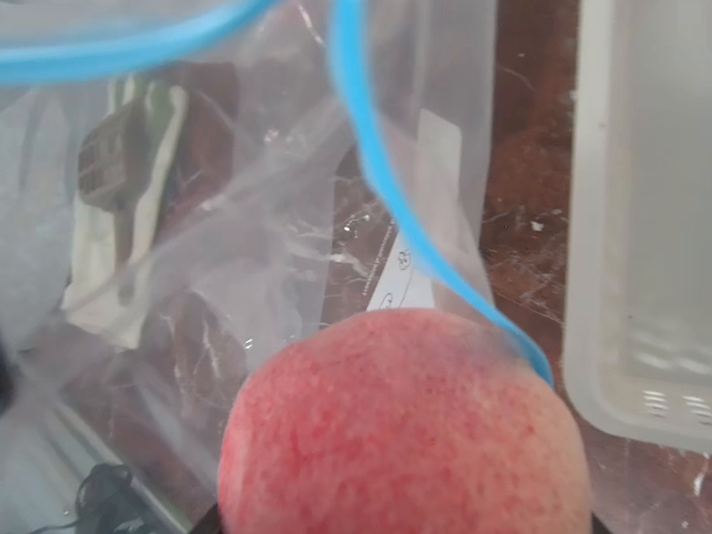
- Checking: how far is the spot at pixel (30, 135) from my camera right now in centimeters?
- 52 centimeters.
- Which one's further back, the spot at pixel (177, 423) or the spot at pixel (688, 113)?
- The spot at pixel (177, 423).
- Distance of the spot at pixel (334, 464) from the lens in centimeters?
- 7 centimeters.
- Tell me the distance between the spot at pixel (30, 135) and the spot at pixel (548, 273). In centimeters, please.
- 56 centimeters.
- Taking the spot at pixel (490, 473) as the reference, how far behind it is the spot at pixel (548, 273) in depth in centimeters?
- 17 centimeters.
